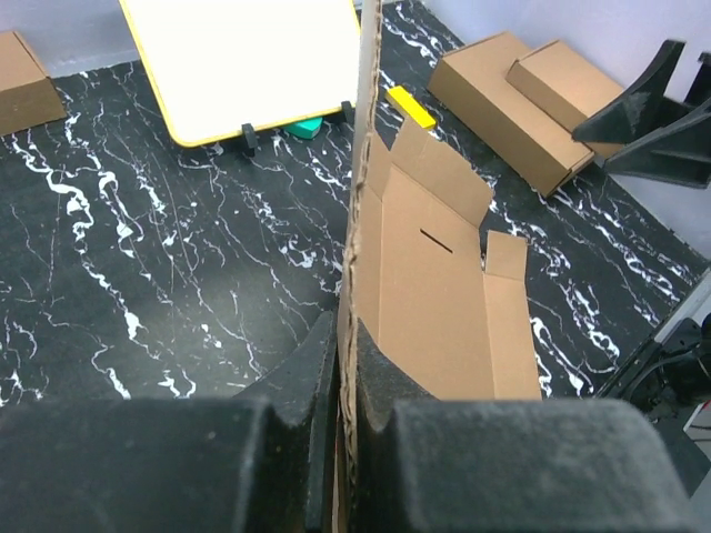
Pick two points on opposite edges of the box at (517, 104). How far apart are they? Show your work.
True size ≈ 26.1 cm
Edges: (458, 50), (583, 166)
Apparent size = √((583 − 458)² + (166 − 50)²) = 171 px
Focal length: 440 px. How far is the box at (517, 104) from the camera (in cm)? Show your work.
Depth = focal length × true size / apparent size = 440 × 26.1 / 171 = 67.2 cm
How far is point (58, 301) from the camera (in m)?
0.414
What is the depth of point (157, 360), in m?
0.408
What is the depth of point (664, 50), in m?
0.421
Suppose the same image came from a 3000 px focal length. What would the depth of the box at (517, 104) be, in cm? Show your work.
Depth = focal length × true size / apparent size = 3000 × 26.1 / 171 = 457.9 cm
